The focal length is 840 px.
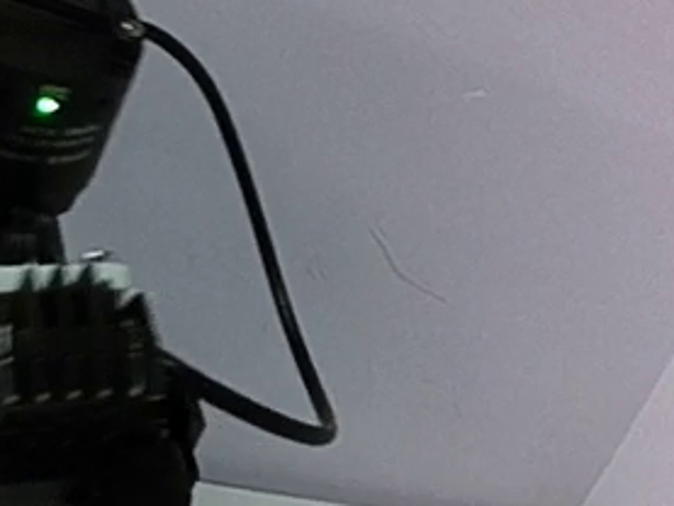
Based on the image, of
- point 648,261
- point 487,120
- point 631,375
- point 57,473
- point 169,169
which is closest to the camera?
point 57,473

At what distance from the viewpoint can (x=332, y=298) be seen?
0.817 meters

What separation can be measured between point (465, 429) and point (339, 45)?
45.0cm

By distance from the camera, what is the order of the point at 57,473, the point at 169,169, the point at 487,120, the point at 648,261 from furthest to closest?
the point at 648,261 → the point at 487,120 → the point at 169,169 → the point at 57,473

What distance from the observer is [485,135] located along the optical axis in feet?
2.595

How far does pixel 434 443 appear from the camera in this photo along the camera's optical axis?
919 mm

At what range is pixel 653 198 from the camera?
0.870 meters

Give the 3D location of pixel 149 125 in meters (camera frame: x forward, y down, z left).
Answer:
(0.700, -0.110, 0.158)

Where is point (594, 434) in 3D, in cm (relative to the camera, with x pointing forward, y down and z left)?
(97.8, 21.4, -31.8)

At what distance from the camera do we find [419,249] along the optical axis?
82.1 centimetres

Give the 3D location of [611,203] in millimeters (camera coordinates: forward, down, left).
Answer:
(858, -55, -291)

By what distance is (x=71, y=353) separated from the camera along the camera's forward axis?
130 mm

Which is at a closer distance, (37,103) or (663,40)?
(37,103)

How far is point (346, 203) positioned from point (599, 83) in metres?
0.281

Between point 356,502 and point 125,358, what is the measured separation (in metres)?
0.843

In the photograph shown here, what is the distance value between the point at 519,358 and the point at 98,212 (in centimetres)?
47.5

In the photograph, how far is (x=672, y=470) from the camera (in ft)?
2.960

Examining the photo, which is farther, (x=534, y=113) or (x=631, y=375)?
(x=631, y=375)

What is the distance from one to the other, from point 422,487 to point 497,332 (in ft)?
0.675

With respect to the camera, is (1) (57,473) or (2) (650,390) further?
(2) (650,390)

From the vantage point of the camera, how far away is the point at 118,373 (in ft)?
0.435

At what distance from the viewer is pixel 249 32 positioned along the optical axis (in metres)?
0.693

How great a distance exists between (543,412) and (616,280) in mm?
173
